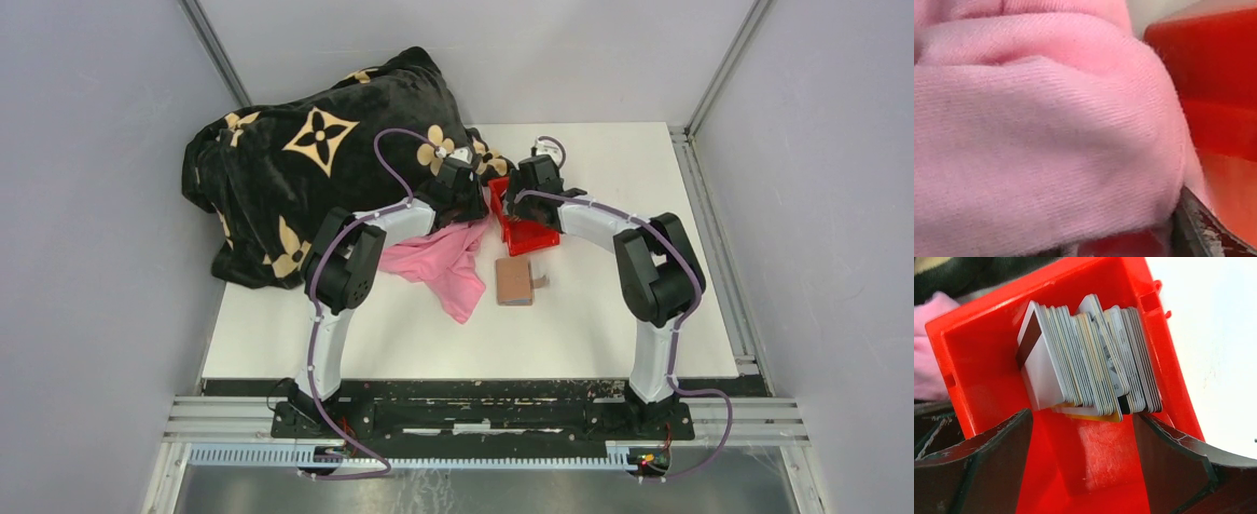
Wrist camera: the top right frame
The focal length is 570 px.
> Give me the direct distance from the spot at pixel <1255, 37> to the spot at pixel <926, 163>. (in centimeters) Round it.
7
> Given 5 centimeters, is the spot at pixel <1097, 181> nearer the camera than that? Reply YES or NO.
NO
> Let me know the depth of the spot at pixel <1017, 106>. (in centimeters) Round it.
9
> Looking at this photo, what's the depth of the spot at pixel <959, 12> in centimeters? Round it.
10
